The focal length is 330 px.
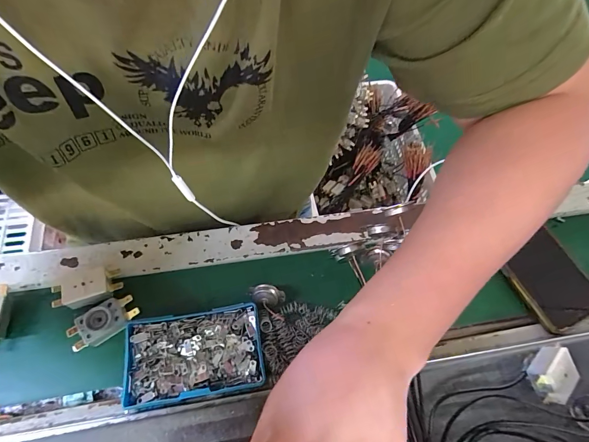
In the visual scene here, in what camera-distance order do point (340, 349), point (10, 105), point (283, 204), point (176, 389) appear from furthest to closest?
1. point (283, 204)
2. point (176, 389)
3. point (10, 105)
4. point (340, 349)

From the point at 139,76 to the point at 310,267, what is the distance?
22.4 centimetres

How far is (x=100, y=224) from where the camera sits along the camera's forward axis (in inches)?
14.12

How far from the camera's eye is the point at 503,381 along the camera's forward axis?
27.4 centimetres

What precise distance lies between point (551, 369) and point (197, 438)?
277 mm

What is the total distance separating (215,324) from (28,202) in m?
0.20

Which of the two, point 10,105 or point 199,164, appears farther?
point 199,164

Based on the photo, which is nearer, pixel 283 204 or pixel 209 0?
pixel 209 0

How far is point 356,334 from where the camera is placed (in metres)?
0.18

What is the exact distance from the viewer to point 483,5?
0.19 meters

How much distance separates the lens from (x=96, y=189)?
0.29m

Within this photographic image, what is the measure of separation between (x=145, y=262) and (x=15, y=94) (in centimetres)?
17.5

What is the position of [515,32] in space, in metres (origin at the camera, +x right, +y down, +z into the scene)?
(0.124, -0.105, 0.192)

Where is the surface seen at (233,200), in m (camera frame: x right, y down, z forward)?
(-0.068, -0.023, 0.370)

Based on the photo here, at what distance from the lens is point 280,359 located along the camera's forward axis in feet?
0.93

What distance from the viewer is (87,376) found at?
0.961 ft

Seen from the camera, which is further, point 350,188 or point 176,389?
point 350,188

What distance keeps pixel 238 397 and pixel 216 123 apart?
0.743 feet

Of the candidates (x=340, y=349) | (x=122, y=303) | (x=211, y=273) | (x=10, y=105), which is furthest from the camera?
(x=211, y=273)

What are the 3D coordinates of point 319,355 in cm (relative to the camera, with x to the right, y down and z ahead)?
(1.4, 7.7, 18.5)

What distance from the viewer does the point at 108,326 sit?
11.35 inches

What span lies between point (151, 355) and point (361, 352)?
19.5 cm

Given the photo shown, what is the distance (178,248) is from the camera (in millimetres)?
341
